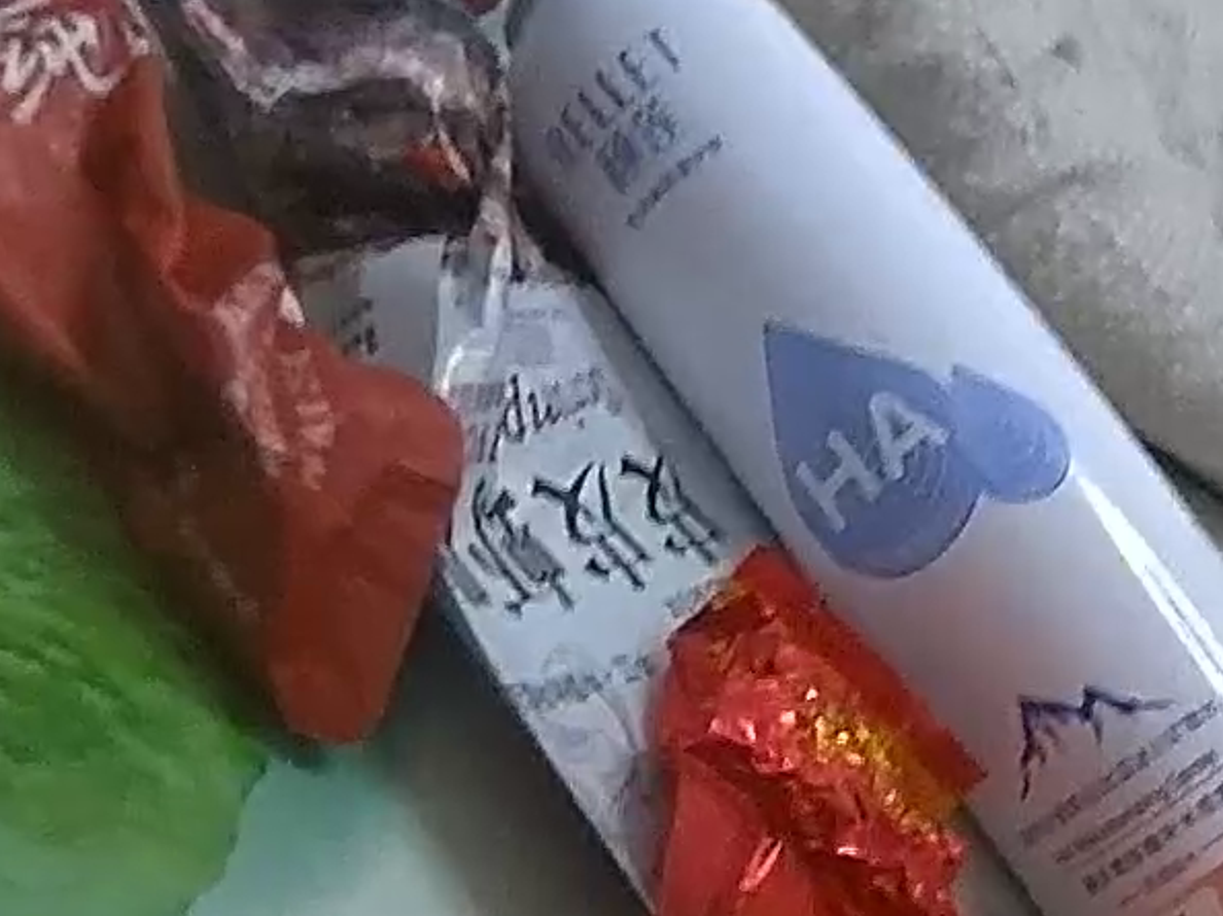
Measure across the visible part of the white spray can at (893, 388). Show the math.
Real span ≈ 5.6 cm
Edges: (752, 488), (1023, 298)
Span in the image = sqrt((1023 - 752)^2 + (488 - 298)^2) = 331 px
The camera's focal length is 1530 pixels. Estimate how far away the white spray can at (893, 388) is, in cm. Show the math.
Distance from the camera = focal length * real span / span in the image = 1530 * 5.6 / 331 = 25.9 cm
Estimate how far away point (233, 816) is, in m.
0.16
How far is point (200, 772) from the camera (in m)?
0.16
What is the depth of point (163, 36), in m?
0.19
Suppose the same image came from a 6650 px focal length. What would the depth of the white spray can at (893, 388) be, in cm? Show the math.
Distance from the camera = focal length * real span / span in the image = 6650 * 5.6 / 331 = 112.5 cm
